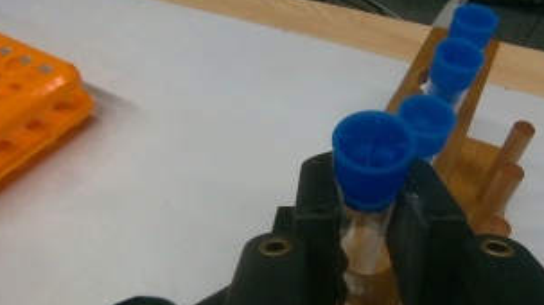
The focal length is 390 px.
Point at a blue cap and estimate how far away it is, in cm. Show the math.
Position in the image: (374, 137)
Edges: (374, 112), (374, 210)
Size in the image = 210 - 112 = 98 px
Actual size ≈ 1.9 cm
Distance = focal length * actual size / size in the image = 390 * 1.9 / 98 = 7.6 cm
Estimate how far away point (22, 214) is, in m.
0.24
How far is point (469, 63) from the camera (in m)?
0.13
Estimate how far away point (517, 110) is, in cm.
28.8
